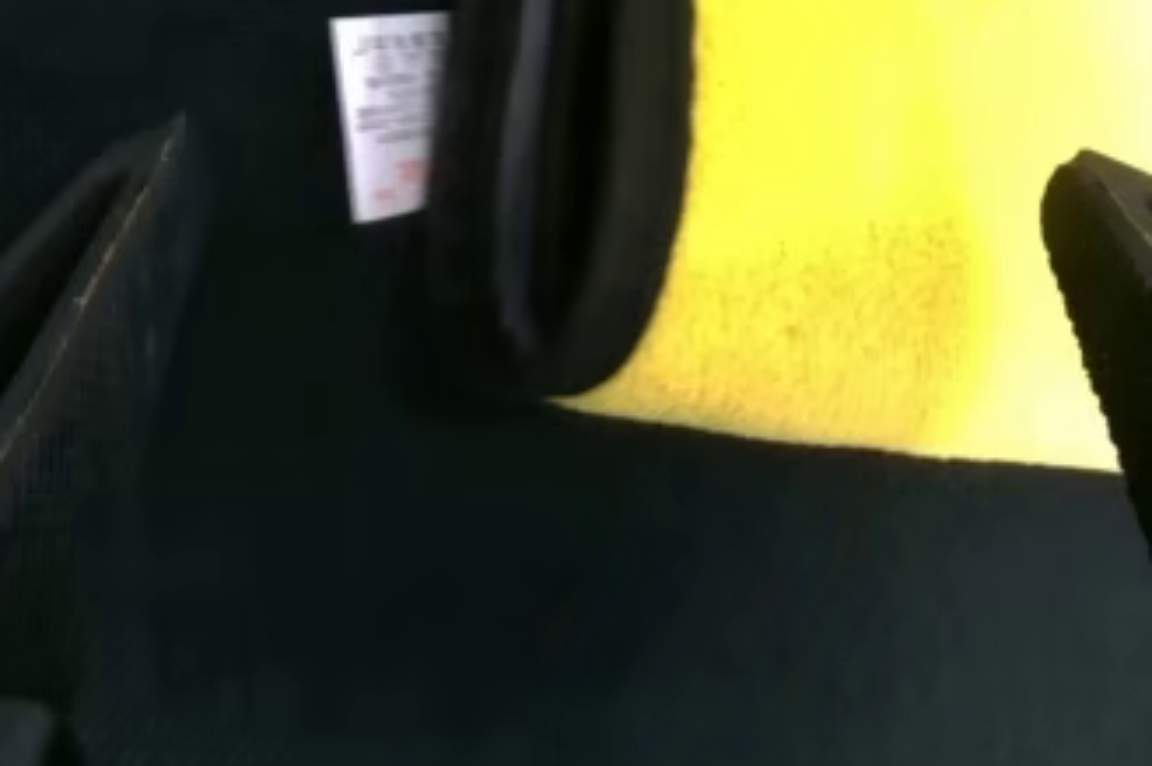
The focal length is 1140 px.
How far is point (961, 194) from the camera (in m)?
0.165
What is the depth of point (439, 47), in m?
0.143
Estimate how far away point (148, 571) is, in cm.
13.1
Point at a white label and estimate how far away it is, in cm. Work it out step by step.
Pixel: (386, 47)
Edges: (390, 15), (390, 215)
Span in the image = 215 - 15 = 200 px
Actual span ≈ 2.5 cm
Distance = focal length × actual span / span in the image = 1140 × 2.5 / 200 = 14.2 cm
